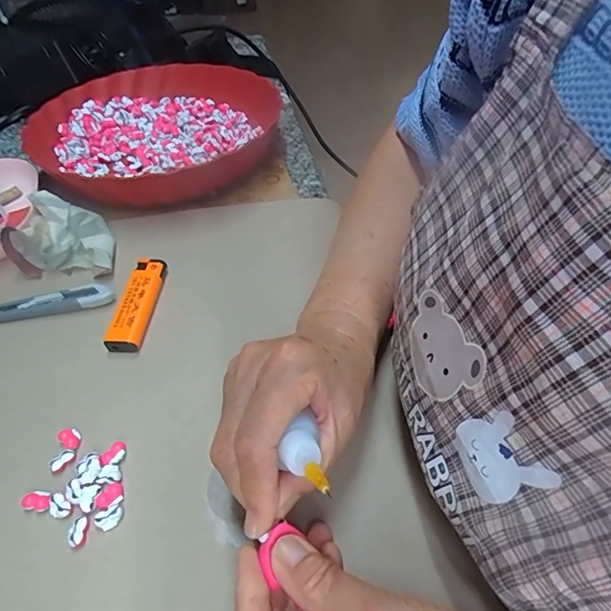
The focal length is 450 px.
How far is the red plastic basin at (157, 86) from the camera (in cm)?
45.2
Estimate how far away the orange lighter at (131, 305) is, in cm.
33.2
